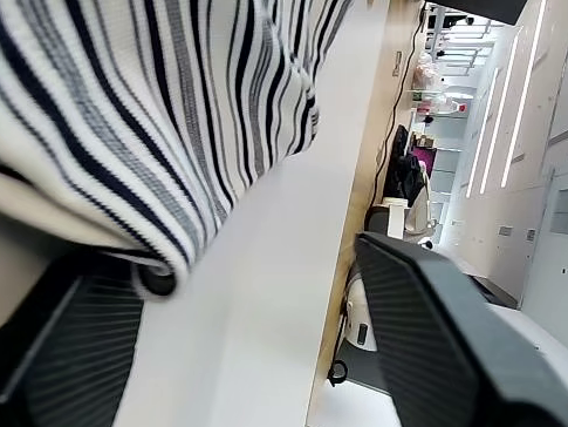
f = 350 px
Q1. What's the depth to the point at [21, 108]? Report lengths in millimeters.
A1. Approx. 59 millimeters.

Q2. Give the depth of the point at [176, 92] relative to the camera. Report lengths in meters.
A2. Approx. 0.085 meters.

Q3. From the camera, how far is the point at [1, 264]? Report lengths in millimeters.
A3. Approx. 61 millimeters.

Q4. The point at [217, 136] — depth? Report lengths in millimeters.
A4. Approx. 104 millimeters.

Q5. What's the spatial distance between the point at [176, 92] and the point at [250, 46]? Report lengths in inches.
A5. Approx. 1.3 inches.

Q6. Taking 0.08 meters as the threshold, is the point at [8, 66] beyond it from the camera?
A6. No.

